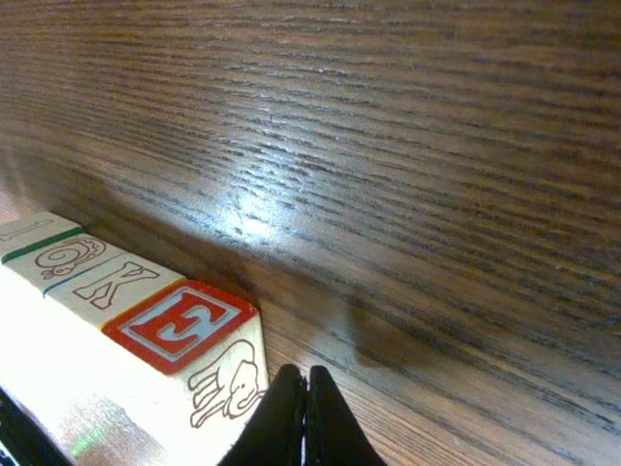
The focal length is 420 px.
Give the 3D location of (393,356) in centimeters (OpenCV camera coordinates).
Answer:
(1.8, 2.6, 9.0)

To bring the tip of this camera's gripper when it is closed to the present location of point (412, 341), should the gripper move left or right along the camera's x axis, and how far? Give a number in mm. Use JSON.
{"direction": "right", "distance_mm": 23}

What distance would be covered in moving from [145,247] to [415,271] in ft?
0.308

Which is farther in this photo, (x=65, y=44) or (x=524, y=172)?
(x=65, y=44)

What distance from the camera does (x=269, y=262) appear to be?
0.102 m

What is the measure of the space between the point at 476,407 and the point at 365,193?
0.154 ft

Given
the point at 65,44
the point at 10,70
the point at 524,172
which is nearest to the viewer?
the point at 524,172

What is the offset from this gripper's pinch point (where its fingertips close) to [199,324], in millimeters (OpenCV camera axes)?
(-25, -12, 9)

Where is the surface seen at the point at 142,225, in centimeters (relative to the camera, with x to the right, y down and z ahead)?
(-5.3, -0.2, 13.2)

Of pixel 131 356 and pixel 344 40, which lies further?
pixel 131 356

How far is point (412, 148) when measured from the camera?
70mm

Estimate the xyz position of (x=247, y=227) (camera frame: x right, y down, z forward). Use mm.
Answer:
(-15, -1, 102)

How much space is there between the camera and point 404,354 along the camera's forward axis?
0.088m

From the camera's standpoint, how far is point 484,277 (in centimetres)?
7.1

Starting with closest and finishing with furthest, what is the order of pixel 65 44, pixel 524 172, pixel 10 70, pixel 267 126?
pixel 524 172 < pixel 267 126 < pixel 65 44 < pixel 10 70

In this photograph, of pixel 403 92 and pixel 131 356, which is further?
pixel 131 356

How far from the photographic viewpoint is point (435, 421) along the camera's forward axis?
0.090m

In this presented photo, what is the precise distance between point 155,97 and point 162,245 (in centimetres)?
4.6

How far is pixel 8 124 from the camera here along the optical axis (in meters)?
0.167

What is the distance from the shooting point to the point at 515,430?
7.9 centimetres

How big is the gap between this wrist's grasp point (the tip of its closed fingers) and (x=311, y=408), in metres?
0.022

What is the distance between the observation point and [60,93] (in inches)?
5.21

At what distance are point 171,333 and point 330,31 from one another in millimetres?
75

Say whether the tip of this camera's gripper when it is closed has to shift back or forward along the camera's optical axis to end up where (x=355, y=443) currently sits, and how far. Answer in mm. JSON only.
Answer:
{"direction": "back", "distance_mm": 35}

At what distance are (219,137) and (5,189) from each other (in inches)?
6.38

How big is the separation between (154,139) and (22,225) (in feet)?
0.261

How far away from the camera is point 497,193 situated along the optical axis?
6.4 centimetres
